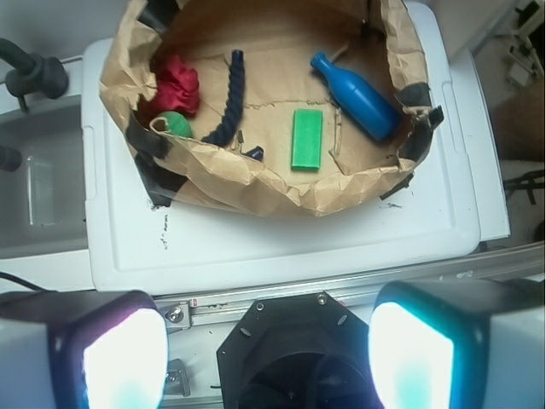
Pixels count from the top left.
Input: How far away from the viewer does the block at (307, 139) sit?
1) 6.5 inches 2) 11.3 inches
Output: 2) 11.3 inches
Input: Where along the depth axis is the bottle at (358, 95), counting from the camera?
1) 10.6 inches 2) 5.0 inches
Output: 1) 10.6 inches
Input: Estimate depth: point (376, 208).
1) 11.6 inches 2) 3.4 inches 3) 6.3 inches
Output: 1) 11.6 inches
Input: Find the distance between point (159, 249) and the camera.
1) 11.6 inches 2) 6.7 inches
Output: 1) 11.6 inches
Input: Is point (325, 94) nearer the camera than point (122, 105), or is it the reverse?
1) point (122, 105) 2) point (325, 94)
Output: 1) point (122, 105)
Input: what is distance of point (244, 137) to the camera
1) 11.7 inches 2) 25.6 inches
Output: 1) 11.7 inches
